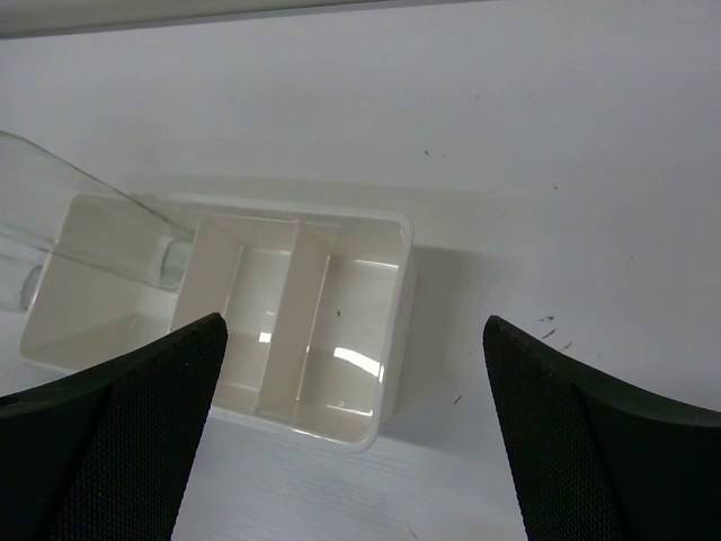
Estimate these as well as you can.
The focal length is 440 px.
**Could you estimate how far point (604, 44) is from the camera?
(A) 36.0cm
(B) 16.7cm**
A

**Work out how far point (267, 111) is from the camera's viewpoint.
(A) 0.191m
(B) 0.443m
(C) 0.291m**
B

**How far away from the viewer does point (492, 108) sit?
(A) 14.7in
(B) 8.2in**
A

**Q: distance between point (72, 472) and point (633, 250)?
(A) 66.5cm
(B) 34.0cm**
B

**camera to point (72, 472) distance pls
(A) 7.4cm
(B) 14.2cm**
A

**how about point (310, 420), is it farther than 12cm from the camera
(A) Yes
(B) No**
A

